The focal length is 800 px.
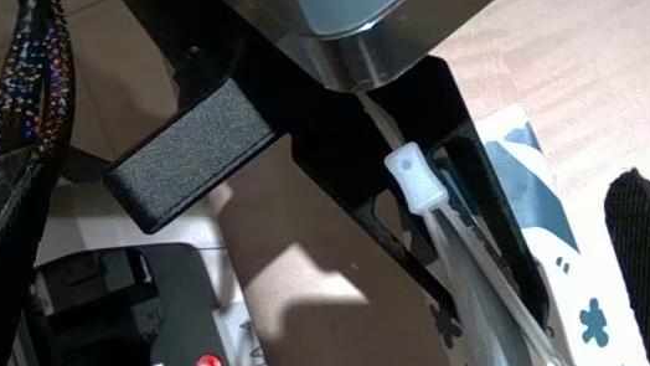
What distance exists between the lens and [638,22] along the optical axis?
0.334m

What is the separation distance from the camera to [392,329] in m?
0.314

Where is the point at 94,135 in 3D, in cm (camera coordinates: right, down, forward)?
(-35.0, -7.2, 118.9)

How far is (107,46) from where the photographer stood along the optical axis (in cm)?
122.6

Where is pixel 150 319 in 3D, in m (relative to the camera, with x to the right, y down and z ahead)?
(-0.198, 0.152, 0.884)

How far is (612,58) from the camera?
332 millimetres

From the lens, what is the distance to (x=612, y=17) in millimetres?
335

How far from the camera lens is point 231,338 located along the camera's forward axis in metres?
0.874

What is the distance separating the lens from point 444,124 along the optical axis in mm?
191

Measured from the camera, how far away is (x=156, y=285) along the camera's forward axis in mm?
882

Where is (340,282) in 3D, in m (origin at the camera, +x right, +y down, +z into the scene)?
(0.005, 0.039, 0.319)

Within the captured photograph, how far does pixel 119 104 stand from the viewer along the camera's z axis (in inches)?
47.31
